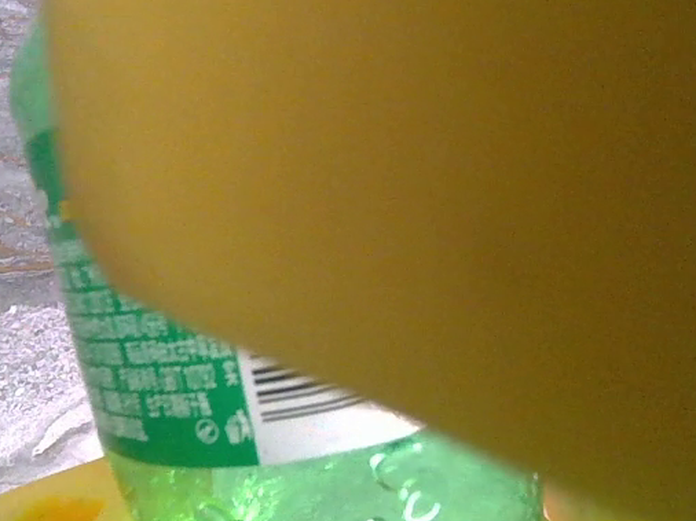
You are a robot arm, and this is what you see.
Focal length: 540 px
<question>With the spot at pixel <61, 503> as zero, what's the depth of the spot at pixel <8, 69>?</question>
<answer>Relative to the camera, the spot at pixel <8, 69> is deeper than the spot at pixel <61, 503> by 18.6 cm.</answer>
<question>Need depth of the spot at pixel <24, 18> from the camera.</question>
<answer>The spot at pixel <24, 18> appears at a camera distance of 27.3 cm.</answer>
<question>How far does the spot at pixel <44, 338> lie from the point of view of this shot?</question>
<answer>The distance between the lens and the spot at pixel <44, 338> is 22.0 cm.</answer>
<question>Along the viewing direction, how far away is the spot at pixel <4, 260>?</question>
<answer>In this image, the depth of the spot at pixel <4, 260> is roughly 22.3 cm.</answer>
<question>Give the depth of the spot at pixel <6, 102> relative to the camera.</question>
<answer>The z-distance from the camera to the spot at pixel <6, 102> is 25.0 cm.</answer>
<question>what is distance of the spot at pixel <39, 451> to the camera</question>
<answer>The spot at pixel <39, 451> is at a depth of 20.3 cm.</answer>
